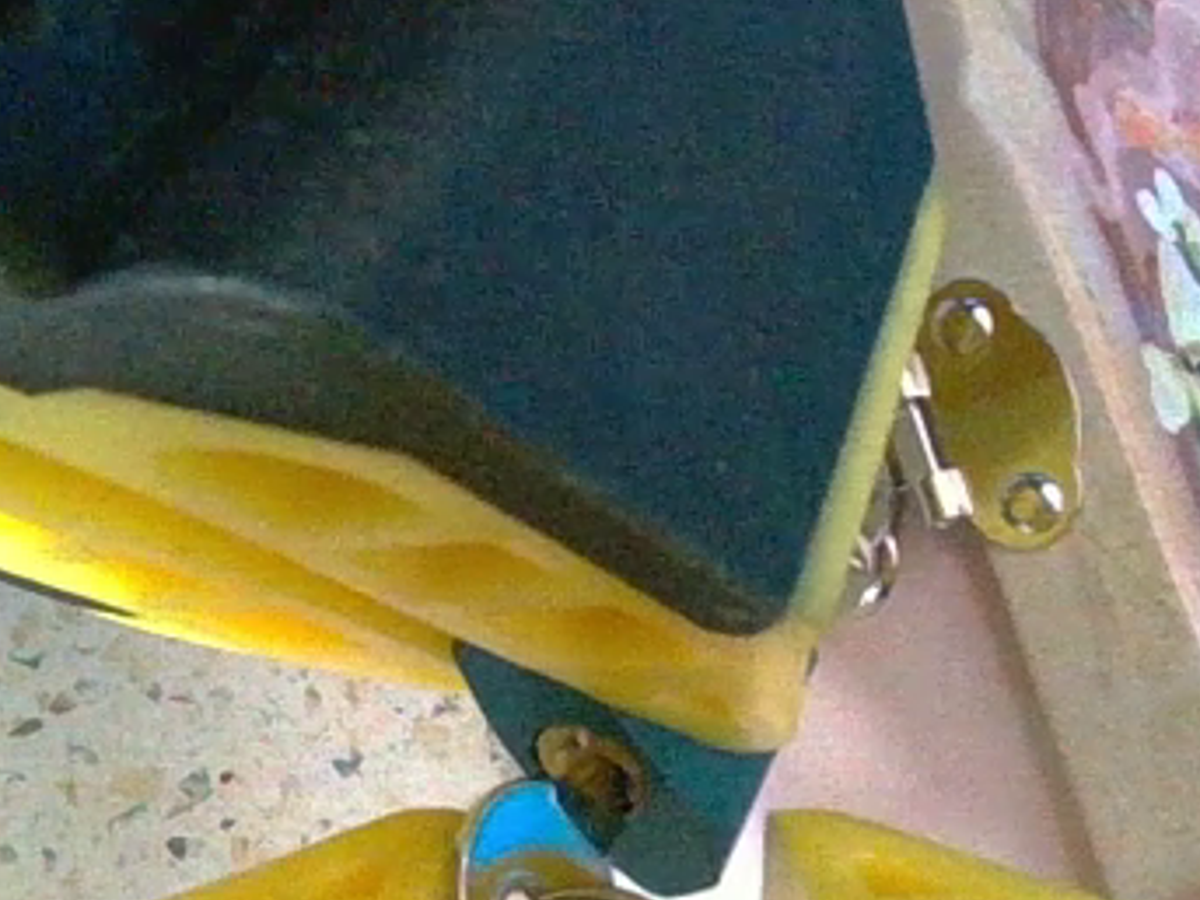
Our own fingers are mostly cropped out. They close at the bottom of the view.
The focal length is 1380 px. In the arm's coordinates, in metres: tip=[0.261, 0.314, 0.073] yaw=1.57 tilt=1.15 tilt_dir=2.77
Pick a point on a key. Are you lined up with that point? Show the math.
Key: at (516, 849)
Spot straight below the gripper: (620, 877)
Gap right in the image ≈ -0.008 m
Gap up in the image ≈ 0.001 m
Image right, in the arm's axes = (cos(yaw), sin(yaw)) = (cos(1.57), sin(1.57)) = (0.001, 1.000)
Image up, in the arm's axes = (-sin(yaw), cos(yaw)) = (-1.000, 0.001)
Move = gap right × image right + gap up × image up = -0.008 × (0.001, 1.000) + 0.001 × (-1.000, 0.001) = (-0.001, -0.008) m
Target = tip + move = (0.261, 0.314) + (-0.001, -0.008) = (0.260, 0.306) m
Distance to move = √((-0.001)² + (-0.008)²) = 0.008 m
Lined up (within 0.02 m)? 0.008 < 0.02, so yes
